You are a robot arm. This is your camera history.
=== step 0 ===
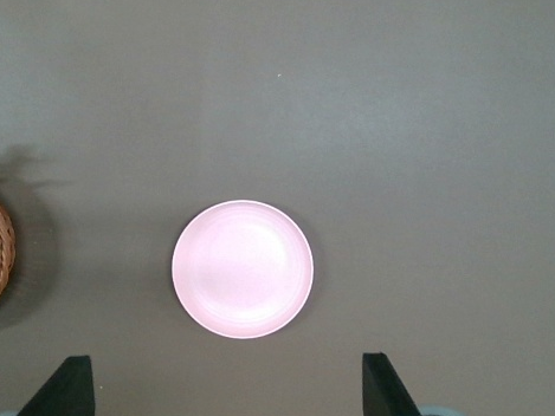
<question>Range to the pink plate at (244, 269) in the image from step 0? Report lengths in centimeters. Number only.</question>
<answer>65.5</answer>
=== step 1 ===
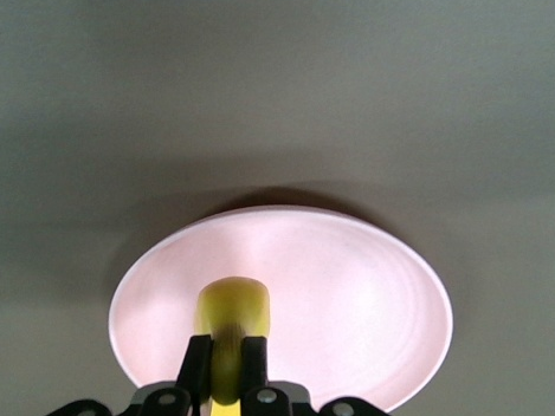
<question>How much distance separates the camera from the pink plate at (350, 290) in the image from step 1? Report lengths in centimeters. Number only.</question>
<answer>26.8</answer>
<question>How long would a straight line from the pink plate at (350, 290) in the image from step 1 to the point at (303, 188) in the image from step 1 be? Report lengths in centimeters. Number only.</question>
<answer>7.1</answer>
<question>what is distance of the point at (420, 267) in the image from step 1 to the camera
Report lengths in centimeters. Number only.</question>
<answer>24.7</answer>
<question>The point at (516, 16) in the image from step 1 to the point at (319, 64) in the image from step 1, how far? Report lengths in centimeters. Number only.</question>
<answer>8.3</answer>
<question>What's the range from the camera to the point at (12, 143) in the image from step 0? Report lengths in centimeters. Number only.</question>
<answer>63.7</answer>
